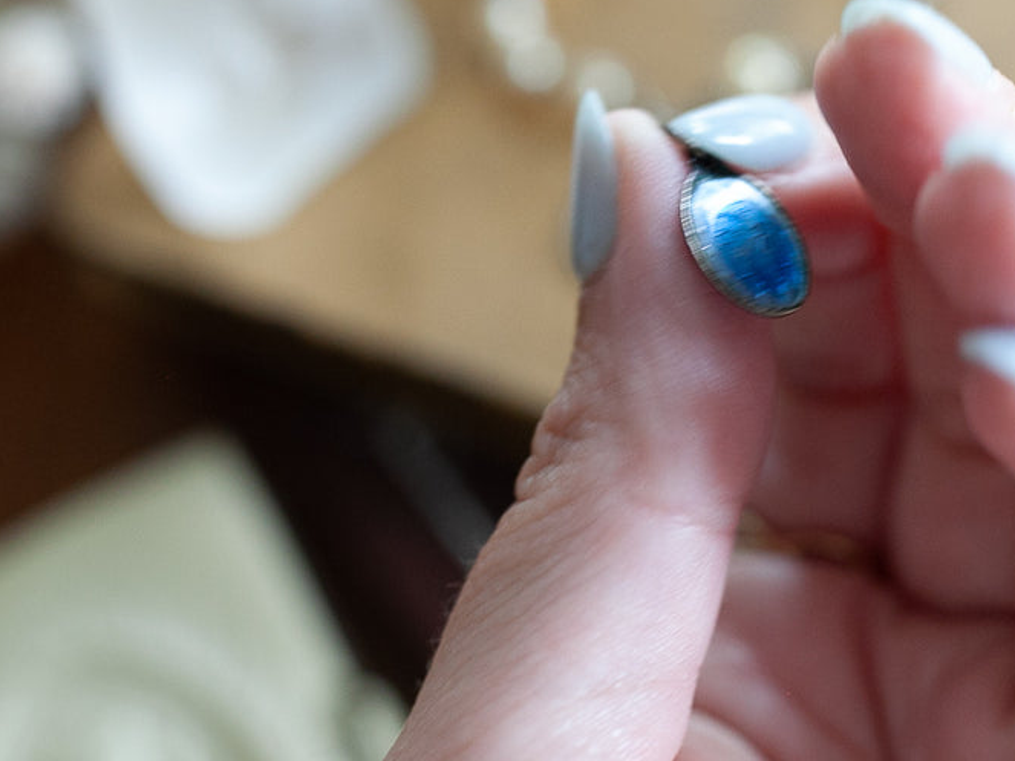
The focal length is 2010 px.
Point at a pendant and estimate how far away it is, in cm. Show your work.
Pixel: (741, 238)
Endpoints: (692, 155), (793, 310)
Size in pixels = √((793 - 692)² + (310 - 155)²) = 185 px
True size ≈ 1.6 cm
Distance = focal length · true size / size in pixels = 2010 · 1.6 / 185 = 17.4 cm
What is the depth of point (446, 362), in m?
0.27
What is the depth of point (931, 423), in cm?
21.4
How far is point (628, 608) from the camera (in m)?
0.18
